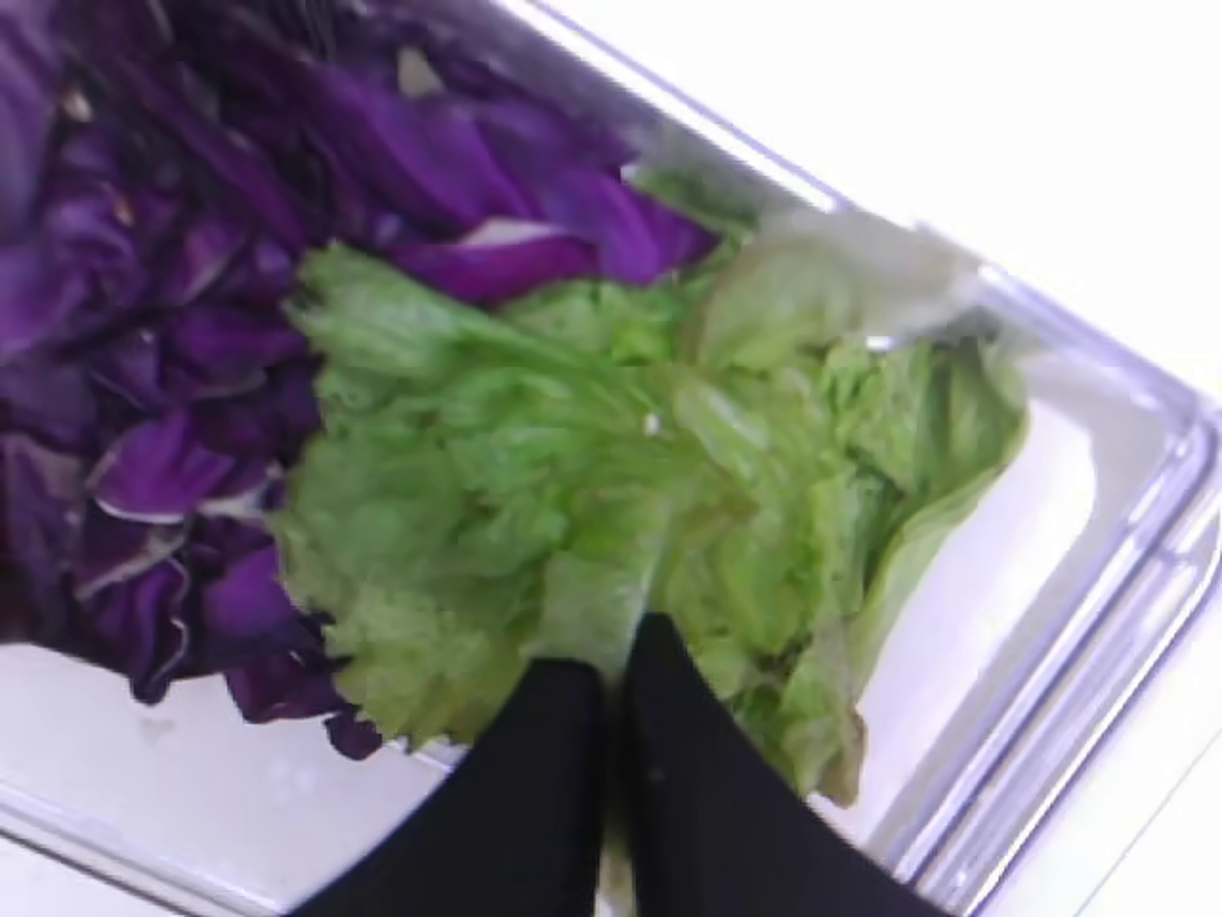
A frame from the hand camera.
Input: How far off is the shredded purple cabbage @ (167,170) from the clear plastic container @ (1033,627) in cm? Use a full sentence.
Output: The direct distance between the clear plastic container @ (1033,627) and the shredded purple cabbage @ (167,170) works out to 17.8 centimetres.
